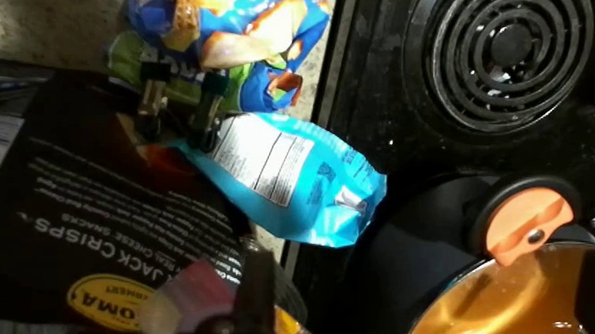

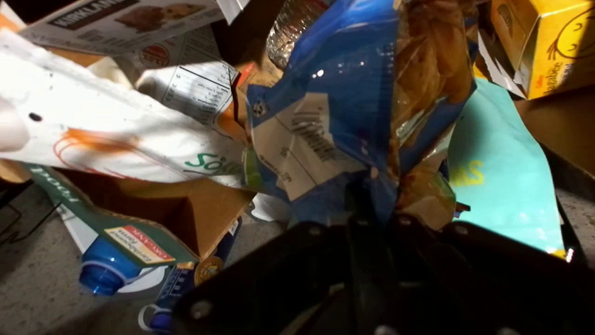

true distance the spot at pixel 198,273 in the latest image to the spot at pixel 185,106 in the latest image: 35.2 cm
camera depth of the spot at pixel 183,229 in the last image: 45.6 cm
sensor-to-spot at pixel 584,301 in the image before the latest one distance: 15.2 cm
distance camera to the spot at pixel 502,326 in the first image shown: 55.3 cm
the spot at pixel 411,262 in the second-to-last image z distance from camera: 46.0 cm
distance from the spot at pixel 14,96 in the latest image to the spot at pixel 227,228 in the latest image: 27.0 cm
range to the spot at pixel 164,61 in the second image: 40.6 cm
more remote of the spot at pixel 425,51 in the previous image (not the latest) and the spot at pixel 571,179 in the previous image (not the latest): the spot at pixel 571,179 in the previous image (not the latest)
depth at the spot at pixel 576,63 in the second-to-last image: 51.5 cm
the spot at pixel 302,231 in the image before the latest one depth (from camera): 41.9 cm
